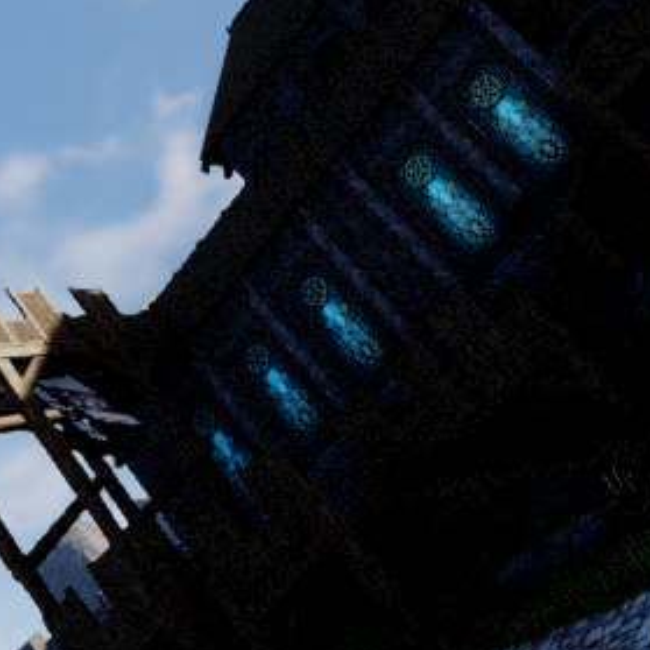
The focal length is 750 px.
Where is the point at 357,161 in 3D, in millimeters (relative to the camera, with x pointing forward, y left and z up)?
(22590, -1113, 4976)

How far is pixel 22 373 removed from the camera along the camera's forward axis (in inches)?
845

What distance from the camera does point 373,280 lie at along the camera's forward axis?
22354 mm

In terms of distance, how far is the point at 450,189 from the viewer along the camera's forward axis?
2111 cm

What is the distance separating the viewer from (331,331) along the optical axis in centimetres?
2330

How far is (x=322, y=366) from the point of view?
23116mm

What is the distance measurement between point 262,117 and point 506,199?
452 inches

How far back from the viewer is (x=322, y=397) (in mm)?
23430

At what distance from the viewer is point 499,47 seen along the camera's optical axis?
20127mm

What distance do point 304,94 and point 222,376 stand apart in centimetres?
1032

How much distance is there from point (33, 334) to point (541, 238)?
13.8 metres

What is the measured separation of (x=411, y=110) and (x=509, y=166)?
3.54 metres

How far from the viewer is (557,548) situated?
519 inches

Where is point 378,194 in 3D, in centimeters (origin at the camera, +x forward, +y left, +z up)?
(2190, -170, 387)

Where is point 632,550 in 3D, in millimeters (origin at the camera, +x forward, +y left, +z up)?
(11695, -5066, -3706)

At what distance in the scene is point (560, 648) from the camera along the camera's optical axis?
10292mm
